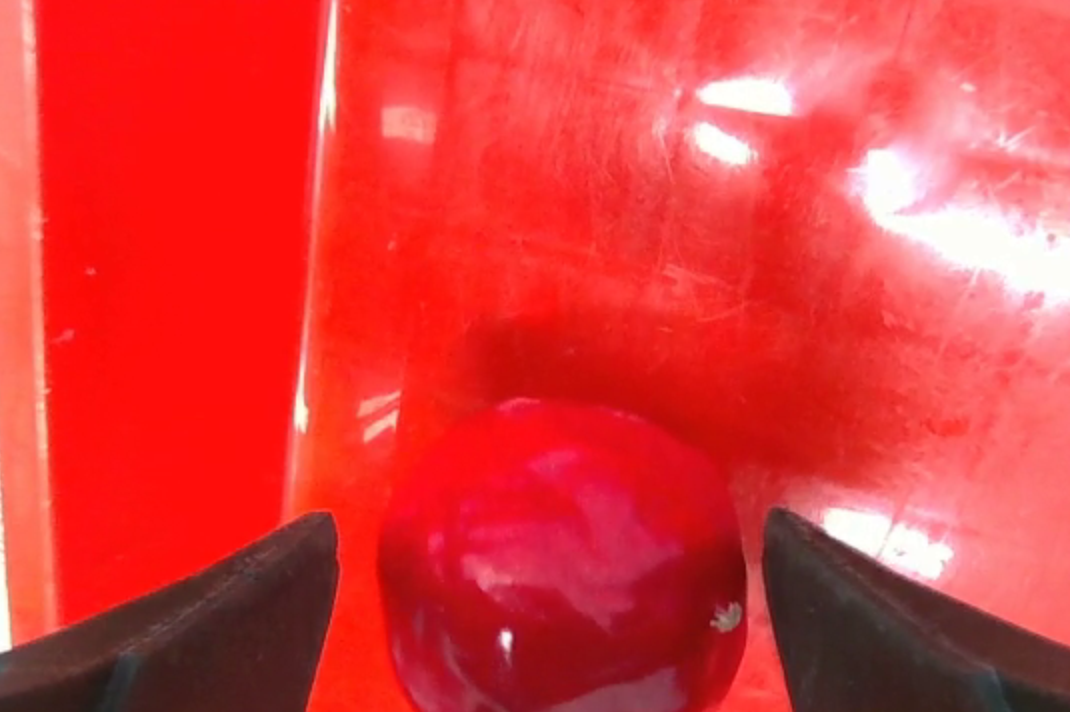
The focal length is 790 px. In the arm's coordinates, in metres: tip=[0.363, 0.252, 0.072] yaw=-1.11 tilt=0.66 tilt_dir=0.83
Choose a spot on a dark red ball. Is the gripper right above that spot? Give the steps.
Dark red ball: at (563, 581)
Spot straight below the gripper: (549, 529)
Offset right in the picture ≈ 0.006 m
Offset up in the picture ≈ -0.003 m
Picture right, in the arm's axes = (cos(yaw), sin(yaw)) = (cos(-1.11), sin(-1.11)) = (0.445, -0.896)
Picture up, in the arm's axes = (-sin(yaw), cos(yaw)) = (0.896, 0.445)
Move = offset right × picture right + offset up × picture up = 0.006 × (0.445, -0.896) + (-0.003) × (0.896, 0.445) = (0.000, -0.007) m
Goal = tip + move = (0.363, 0.252) + (0.000, -0.007) = (0.363, 0.245) m
Distance to move = √(0.000² + (-0.007)²) = 0.007 m
Lined up (within 0.02 m)? 0.007 < 0.02, so yes
